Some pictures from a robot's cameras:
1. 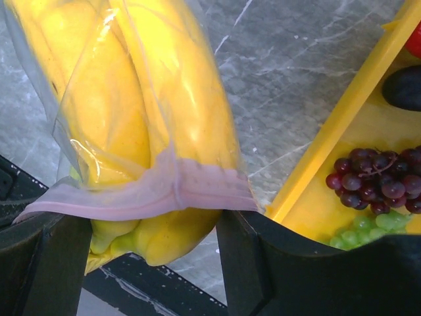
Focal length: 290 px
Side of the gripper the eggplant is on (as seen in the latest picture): right
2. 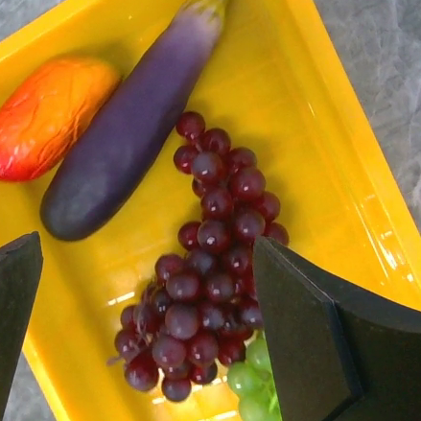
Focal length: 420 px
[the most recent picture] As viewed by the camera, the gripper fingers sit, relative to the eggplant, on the right.
